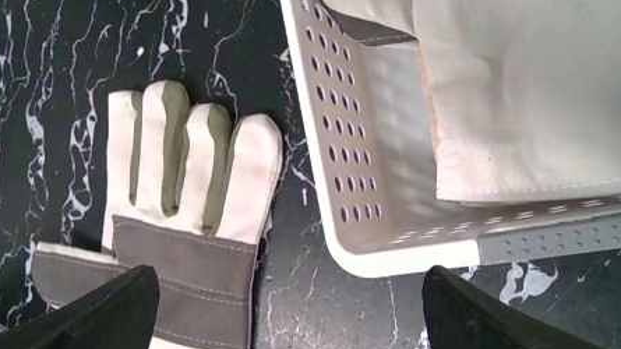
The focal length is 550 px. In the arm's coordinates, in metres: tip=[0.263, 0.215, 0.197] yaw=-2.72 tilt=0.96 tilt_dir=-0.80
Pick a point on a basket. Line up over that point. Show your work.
Basket: at (387, 226)
Where the gripper would land: (392, 253)
Gap right in the image ≈ -0.022 m
Gap up in the image ≈ 0.010 m
Image right, in the arm's axes = (cos(yaw), sin(yaw)) = (cos(-2.72), sin(-2.72)) = (-0.912, -0.409)
Image up, in the arm's axes = (-sin(yaw), cos(yaw)) = (0.409, -0.912)
Move = gap right · image right + gap up · image up = -0.022 · (-0.912, -0.409) + 0.010 · (0.409, -0.912) = (0.024, 0.000) m
Goal = tip + move = (0.263, 0.215) + (0.024, 0.000) = (0.287, 0.215) m
Length of the move = √(0.024² + 0.000²) = 0.024 m
Lined up already (within 0.02 m)? 0.024 ≥ 0.02, so no
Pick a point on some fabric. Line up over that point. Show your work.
Fabric: at (191, 179)
Where the gripper would land: (392, 253)
Gap right in the image ≈ -0.159 m
Gap up in the image ≈ 0.039 m
Image right, in the arm's axes = (cos(yaw), sin(yaw)) = (cos(-2.72), sin(-2.72)) = (-0.912, -0.409)
Image up, in the arm's axes = (-sin(yaw), cos(yaw)) = (0.409, -0.912)
Move = gap right · image right + gap up · image up = -0.159 · (-0.912, -0.409) + 0.039 · (0.409, -0.912) = (0.161, 0.029) m
Goal = tip + move = (0.263, 0.215) + (0.161, 0.029) = (0.424, 0.244) m
Length of the move = √(0.161² + 0.029²) = 0.164 m
Lined up already (within 0.02 m)? 0.164 ≥ 0.02, so no
